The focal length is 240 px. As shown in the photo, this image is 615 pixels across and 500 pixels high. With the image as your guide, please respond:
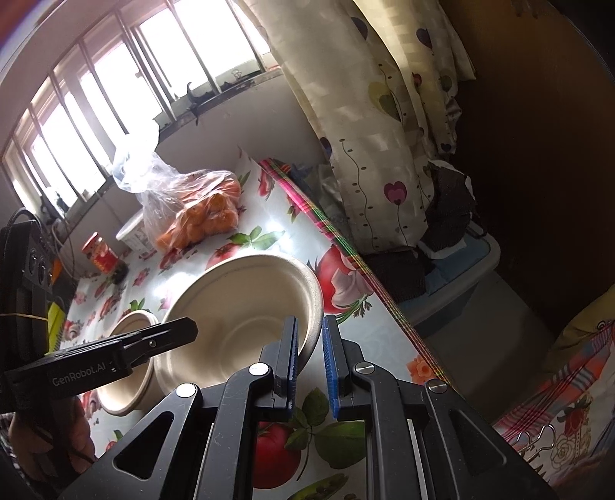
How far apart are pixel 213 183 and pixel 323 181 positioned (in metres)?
0.344

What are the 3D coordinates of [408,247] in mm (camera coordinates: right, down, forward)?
(195, -28, 427)

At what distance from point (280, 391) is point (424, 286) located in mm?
524

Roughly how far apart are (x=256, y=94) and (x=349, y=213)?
16.55 inches

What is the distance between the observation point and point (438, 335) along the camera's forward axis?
0.776 m

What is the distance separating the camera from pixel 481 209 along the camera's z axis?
645mm

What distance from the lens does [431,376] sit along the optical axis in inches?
5.09

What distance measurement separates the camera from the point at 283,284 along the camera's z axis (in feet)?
0.586

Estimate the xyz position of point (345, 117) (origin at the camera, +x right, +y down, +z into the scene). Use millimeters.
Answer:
(65, -241, 340)

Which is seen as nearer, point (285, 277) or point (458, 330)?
point (285, 277)

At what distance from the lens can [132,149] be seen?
271 millimetres

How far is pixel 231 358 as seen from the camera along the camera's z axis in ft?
0.581

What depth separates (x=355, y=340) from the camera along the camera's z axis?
176 mm

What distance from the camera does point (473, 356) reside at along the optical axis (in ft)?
2.163

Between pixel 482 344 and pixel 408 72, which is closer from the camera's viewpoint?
pixel 408 72

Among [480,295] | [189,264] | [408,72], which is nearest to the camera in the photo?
[189,264]

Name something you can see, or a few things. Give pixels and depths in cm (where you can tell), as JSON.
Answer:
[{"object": "curtain", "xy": [369, 127], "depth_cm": 33.1}, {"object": "red jar", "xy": [102, 256]}]

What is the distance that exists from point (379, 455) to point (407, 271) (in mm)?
521
